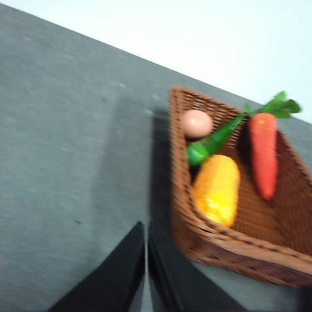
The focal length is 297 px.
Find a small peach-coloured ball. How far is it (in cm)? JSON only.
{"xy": [195, 122], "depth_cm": 43.1}
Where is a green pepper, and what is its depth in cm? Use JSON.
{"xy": [213, 140], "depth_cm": 41.2}
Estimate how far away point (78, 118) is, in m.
0.401
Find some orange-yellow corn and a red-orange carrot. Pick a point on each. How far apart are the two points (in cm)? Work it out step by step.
Orange-yellow corn: at (217, 188), depth ≈ 28.2 cm
Red-orange carrot: at (264, 153), depth ≈ 42.3 cm
Difference in the image plane ≈ 10.7 cm
Depth difference = 42.3 − 28.2 = 14.1 cm
Straight-line distance = √(difference in the image plane² + depth difference²) = √(10.7² + 14.1²) = 17.7 cm
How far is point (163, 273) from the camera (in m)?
0.082
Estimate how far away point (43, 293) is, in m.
0.208
